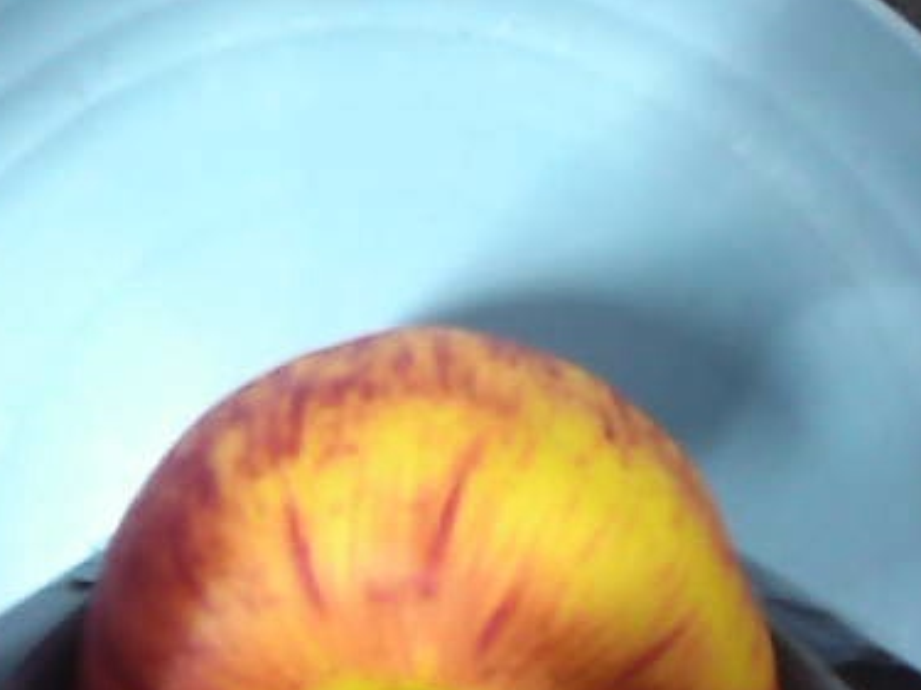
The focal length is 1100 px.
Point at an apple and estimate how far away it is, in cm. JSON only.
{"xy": [423, 610], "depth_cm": 8.3}
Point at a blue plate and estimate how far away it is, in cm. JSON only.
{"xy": [259, 96], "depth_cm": 15.1}
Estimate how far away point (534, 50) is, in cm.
14.4
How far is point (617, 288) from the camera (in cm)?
14.7
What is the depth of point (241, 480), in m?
0.09
